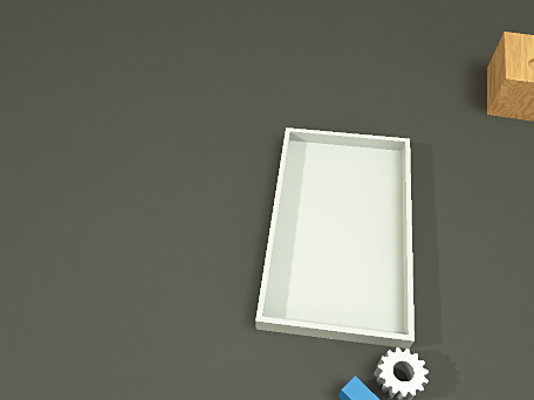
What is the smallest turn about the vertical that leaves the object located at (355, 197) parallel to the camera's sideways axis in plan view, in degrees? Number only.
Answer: 82
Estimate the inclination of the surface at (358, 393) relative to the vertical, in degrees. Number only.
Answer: 90
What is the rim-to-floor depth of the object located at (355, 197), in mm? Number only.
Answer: 11
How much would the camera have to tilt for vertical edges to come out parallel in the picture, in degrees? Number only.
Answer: 54
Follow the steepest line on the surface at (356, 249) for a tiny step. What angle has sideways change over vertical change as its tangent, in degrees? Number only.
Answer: 90
